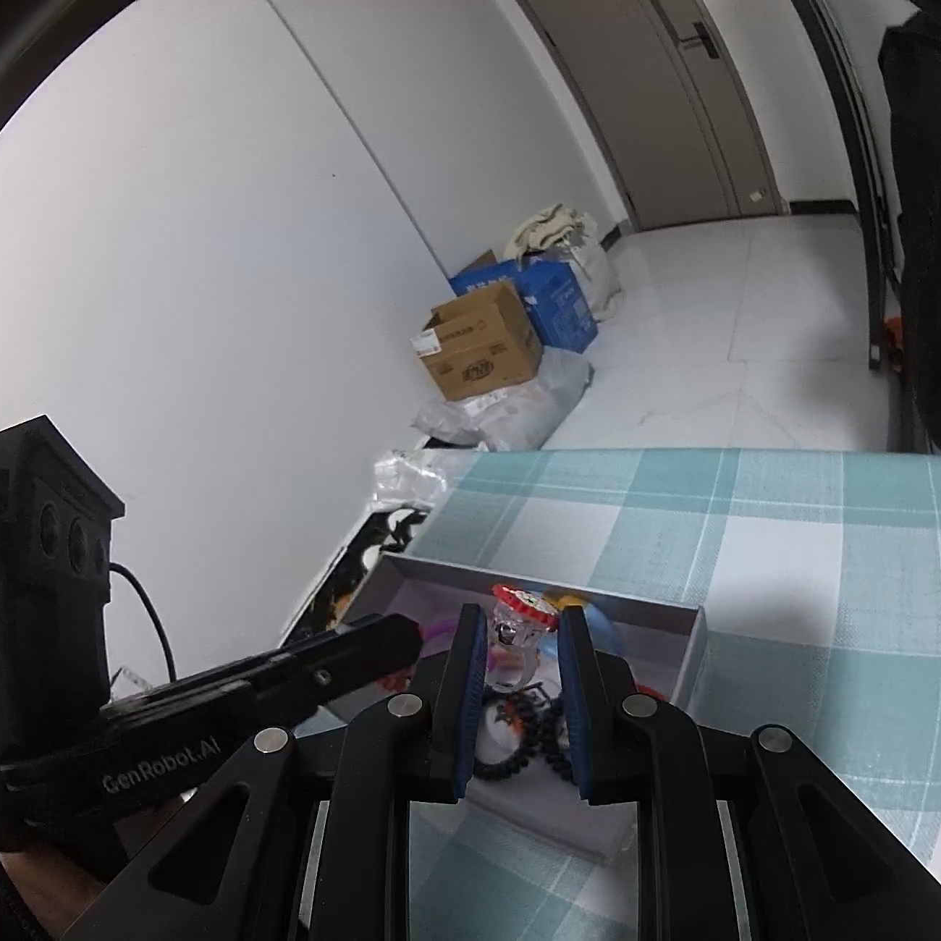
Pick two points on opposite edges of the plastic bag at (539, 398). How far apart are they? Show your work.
True span ≈ 41.8 cm
Edge pixels: (448, 441), (590, 375)
Span in pixels = √((590 − 448)² + (441 − 375)²) = 157 px
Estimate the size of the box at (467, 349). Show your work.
True span ≈ 29.0 cm
Edge pixels: (427, 368), (530, 322)
Span in pixels = √((530 − 427)² + (368 − 322)²) = 113 px
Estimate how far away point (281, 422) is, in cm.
88.5
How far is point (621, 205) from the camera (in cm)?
198.8
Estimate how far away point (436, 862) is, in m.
0.166
